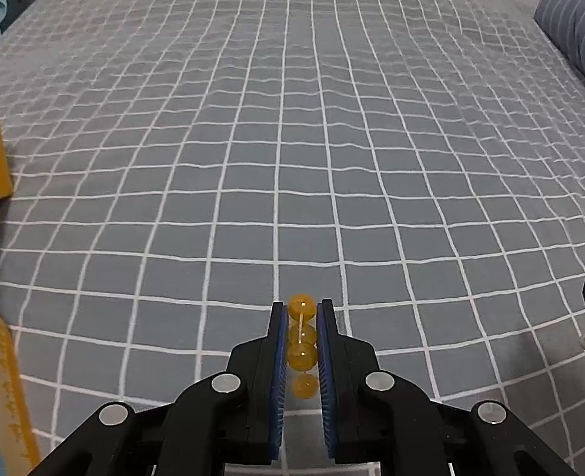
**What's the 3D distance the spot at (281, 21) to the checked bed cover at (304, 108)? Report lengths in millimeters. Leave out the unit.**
320

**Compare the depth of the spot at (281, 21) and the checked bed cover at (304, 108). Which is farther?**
spot at (281, 21)

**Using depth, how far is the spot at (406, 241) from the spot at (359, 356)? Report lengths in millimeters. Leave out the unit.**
207

